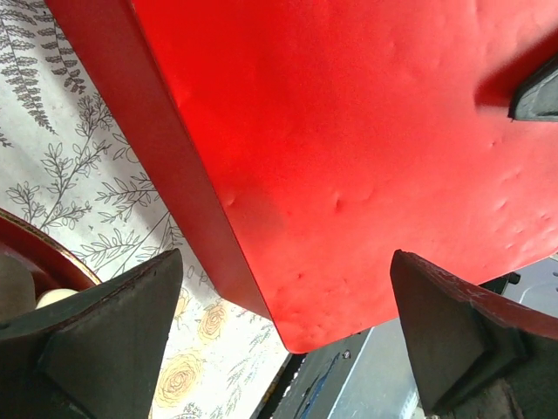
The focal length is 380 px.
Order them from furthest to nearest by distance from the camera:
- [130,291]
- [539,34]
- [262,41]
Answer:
[539,34] > [262,41] > [130,291]

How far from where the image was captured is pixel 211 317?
0.268 meters

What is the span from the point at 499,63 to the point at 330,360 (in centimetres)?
36.0

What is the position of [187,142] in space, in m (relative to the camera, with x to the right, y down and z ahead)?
(-0.035, -0.026, 0.145)

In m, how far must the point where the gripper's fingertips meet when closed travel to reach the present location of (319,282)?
0.057

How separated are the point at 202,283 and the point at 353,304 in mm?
102

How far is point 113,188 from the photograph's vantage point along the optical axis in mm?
195

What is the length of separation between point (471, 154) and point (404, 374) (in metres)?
0.627

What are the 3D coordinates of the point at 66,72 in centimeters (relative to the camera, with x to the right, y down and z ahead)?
(-9.4, -6.1, 16.9)

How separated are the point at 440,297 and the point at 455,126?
0.319 feet

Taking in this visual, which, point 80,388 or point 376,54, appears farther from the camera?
point 376,54

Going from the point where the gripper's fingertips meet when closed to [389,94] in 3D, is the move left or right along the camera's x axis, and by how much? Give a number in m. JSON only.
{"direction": "right", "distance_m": 0.041}

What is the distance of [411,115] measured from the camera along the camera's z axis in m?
0.157

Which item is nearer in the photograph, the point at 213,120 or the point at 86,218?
the point at 213,120

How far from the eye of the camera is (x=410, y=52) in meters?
0.143

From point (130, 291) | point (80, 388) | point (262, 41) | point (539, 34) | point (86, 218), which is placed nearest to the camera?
point (80, 388)

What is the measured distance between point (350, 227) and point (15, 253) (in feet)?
0.482

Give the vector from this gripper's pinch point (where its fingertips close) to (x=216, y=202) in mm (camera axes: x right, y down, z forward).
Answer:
(-30, -23, 12)

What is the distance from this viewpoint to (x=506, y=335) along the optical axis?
6.8cm

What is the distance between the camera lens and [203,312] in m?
0.261

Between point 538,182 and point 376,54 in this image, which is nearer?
point 376,54

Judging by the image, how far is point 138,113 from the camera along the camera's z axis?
0.161 meters

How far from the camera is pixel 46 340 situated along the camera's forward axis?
6.8 cm

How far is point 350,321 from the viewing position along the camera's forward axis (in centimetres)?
22.6

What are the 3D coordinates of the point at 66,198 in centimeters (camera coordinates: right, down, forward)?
(-9.9, -0.5, 17.8)

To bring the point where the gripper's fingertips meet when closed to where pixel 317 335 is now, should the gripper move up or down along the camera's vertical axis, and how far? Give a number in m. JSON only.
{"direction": "down", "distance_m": 0.056}

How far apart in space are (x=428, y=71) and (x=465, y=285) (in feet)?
0.297
